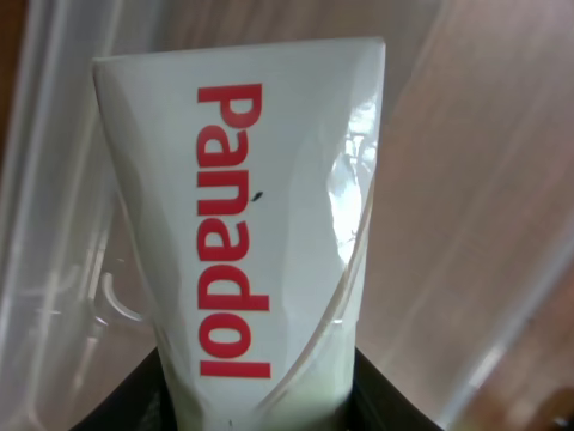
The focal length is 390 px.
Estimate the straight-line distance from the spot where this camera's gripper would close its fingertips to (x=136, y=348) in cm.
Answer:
14.3

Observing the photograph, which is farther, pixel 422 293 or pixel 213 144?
pixel 422 293

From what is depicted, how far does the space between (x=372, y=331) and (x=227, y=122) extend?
20.7cm

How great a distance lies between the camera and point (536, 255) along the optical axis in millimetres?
244

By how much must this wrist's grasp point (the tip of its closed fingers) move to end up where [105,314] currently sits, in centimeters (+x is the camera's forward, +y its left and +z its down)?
(10.2, 8.8, 1.8)

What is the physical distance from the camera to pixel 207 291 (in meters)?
0.062

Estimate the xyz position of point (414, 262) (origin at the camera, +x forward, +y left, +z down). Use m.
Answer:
(0.226, -0.072, 0.027)

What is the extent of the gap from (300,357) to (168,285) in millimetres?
25

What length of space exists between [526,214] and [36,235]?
26.1 cm

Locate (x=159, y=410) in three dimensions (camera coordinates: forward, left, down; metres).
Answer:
(0.066, 0.022, 0.034)

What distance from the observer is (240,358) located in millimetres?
62

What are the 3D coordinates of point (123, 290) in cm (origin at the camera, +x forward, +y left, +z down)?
(19.4, 8.4, 3.8)

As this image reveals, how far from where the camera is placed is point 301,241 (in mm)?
62

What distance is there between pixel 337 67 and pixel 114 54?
0.129m

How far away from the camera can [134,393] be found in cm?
6.4

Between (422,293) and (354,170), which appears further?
(422,293)

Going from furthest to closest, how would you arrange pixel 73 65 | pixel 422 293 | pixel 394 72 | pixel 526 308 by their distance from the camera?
pixel 526 308
pixel 422 293
pixel 394 72
pixel 73 65

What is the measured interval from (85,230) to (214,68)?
0.148 metres

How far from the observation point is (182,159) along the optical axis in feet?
0.201

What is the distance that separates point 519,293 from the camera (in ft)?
0.832

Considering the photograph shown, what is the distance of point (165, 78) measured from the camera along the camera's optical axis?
2.40 inches

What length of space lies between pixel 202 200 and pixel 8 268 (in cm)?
17.0

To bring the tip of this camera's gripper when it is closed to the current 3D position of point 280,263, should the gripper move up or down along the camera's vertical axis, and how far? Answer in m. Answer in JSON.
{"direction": "up", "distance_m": 0.026}

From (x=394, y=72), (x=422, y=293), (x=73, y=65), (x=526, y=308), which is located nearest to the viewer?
(x=73, y=65)

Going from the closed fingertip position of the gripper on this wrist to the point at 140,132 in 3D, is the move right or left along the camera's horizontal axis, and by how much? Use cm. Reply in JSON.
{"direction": "left", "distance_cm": 1.6}

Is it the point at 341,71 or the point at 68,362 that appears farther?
the point at 68,362

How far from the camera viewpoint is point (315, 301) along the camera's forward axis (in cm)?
6.3
